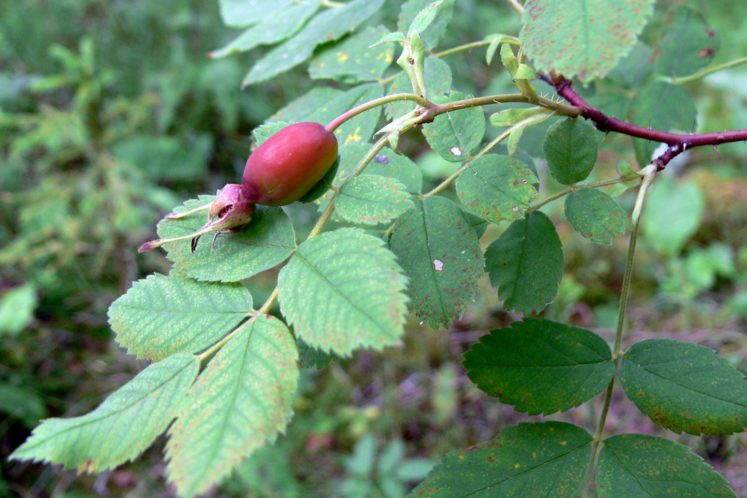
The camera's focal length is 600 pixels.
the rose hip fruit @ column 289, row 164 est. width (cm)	1
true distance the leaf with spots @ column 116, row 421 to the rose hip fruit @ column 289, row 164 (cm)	5
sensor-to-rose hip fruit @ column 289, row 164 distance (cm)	10
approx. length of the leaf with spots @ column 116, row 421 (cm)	3
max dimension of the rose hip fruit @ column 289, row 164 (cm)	2
